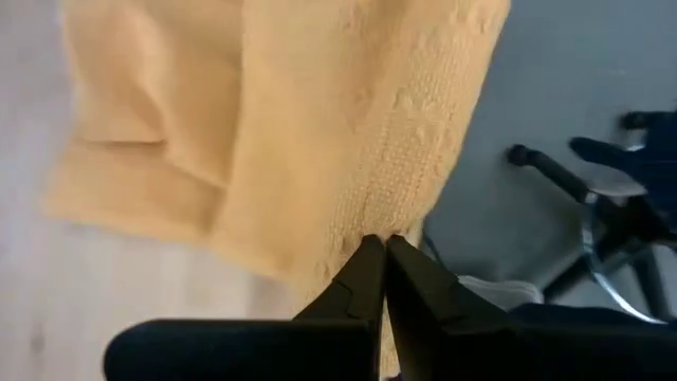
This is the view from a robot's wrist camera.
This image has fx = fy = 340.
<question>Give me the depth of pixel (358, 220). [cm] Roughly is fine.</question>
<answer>About 11 centimeters.</answer>
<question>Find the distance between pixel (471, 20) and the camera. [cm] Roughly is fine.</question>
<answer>10 centimeters, roughly.</answer>
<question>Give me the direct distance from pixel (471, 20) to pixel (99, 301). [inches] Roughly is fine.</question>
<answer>Roughly 10 inches in a straight line.</answer>
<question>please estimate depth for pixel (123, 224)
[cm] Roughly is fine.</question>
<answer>Close to 21 centimeters.</answer>
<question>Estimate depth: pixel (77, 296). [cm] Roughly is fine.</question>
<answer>Approximately 21 centimeters.</answer>
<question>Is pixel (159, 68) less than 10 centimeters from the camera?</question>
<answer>no</answer>
